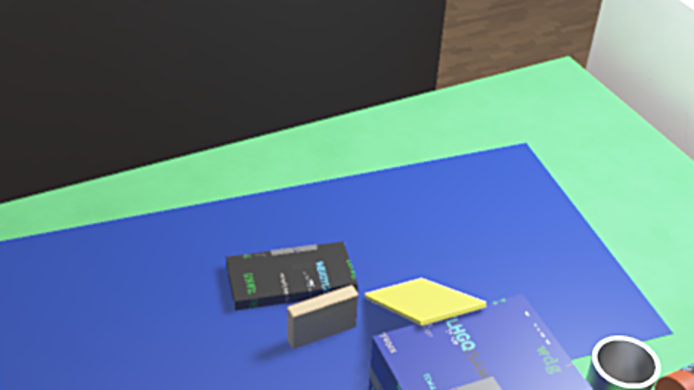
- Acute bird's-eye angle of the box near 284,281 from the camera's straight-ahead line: 75°
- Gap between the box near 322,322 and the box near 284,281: 2.8 cm
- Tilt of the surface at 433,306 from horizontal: 34°
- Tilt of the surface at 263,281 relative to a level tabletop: 0°
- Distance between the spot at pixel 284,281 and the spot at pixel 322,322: 6.7 cm
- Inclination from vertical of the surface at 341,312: 0°
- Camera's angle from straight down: 50°
